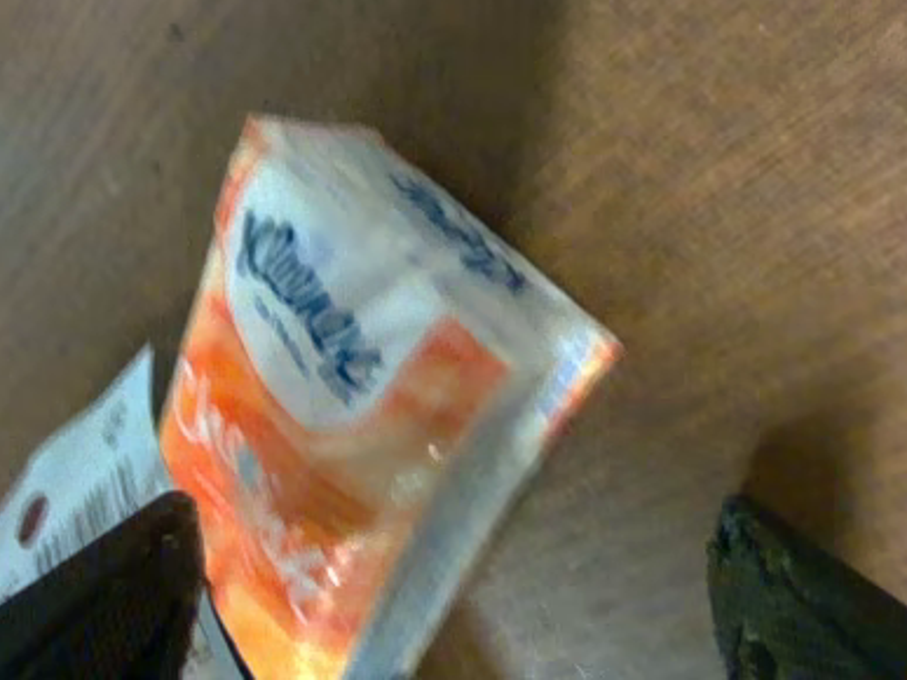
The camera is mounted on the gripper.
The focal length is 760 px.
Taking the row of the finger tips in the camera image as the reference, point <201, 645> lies below it.
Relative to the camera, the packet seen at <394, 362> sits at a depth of 9 centimeters.
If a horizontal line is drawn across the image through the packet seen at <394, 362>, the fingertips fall below it.
